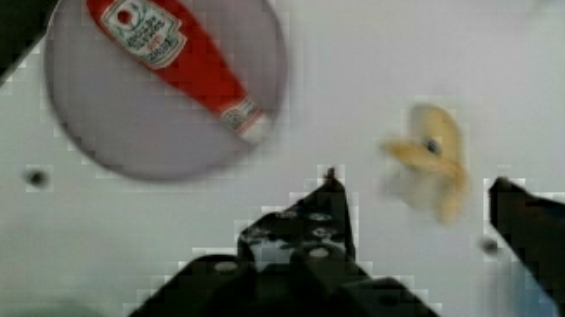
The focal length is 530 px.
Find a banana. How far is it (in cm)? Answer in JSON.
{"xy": [430, 165], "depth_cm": 57.1}
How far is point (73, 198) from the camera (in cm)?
55.8
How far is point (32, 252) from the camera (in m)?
0.559
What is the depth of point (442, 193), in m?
0.574
